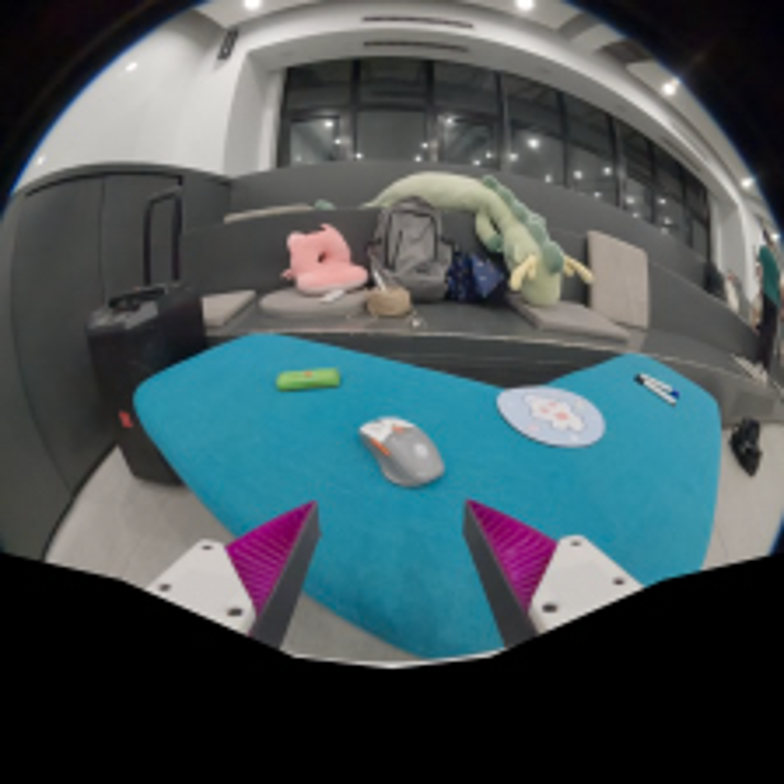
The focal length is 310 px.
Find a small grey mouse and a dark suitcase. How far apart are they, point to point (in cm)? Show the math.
Small grey mouse: at (404, 453), depth ≈ 33.9 cm
Dark suitcase: at (141, 334), depth ≈ 52.9 cm
Offset in the image plane ≈ 64.1 cm
Depth offset = 52.9 - 33.9 = 19.0 cm
Total distance = √(offset in the image plane² + depth offset²) = √(64.1² + 19.0²) = 66.9 cm
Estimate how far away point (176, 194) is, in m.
0.58
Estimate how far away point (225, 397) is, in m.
0.49
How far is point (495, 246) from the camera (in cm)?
114.4
